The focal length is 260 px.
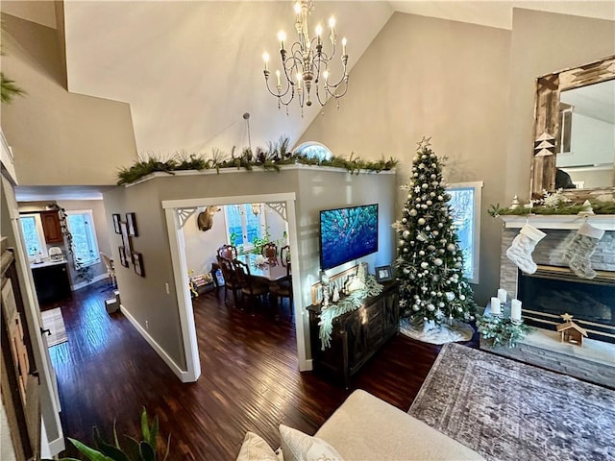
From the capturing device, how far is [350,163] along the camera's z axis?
3.51 metres

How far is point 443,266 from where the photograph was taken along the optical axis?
3.68 metres

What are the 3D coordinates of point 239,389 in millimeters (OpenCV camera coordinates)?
(-775, 1819, 2955)

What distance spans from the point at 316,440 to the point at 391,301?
2636 millimetres

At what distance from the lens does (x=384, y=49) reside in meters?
4.60

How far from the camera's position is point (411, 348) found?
11.7ft

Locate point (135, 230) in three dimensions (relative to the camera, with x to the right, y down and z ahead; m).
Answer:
(-2.37, -0.01, 3.57)

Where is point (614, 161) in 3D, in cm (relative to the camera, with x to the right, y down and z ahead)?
(322, -72, 271)

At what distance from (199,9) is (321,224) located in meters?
2.95

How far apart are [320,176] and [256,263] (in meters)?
2.78

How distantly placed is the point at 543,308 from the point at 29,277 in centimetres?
593

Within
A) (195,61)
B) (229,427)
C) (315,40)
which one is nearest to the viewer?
(229,427)

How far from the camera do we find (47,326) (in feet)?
16.0

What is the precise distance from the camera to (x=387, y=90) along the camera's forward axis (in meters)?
4.66

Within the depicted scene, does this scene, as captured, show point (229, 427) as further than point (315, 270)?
No

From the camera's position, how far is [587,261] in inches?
114

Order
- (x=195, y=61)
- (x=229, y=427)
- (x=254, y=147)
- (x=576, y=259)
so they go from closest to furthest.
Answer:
(x=229, y=427), (x=576, y=259), (x=195, y=61), (x=254, y=147)

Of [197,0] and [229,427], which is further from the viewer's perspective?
[197,0]

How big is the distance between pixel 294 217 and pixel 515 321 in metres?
3.13

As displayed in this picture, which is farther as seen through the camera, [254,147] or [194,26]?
[254,147]

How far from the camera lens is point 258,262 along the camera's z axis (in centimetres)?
525

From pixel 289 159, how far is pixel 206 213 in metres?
4.09

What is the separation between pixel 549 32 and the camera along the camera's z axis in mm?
2930
